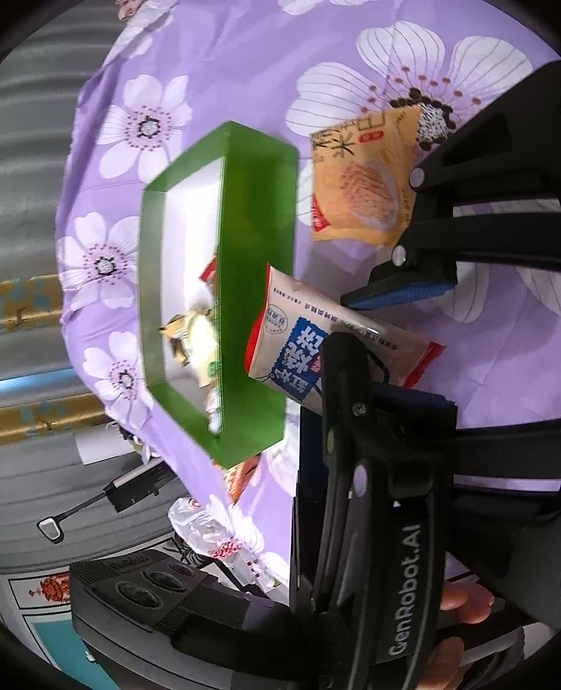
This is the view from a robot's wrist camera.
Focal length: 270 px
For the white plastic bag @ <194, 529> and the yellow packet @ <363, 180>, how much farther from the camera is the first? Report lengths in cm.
52.4 centimetres.
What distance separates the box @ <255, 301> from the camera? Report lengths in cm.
18.4 centimetres.
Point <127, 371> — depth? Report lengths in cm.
57.8 centimetres.
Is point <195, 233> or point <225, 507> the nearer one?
Point <195, 233>.
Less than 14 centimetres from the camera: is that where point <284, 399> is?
No.
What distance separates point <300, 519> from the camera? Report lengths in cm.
11.3 centimetres.
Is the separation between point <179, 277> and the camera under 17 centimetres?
No.
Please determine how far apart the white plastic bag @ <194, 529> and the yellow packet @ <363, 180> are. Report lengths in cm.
90.9 centimetres.
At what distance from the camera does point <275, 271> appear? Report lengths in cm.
12.2 centimetres.
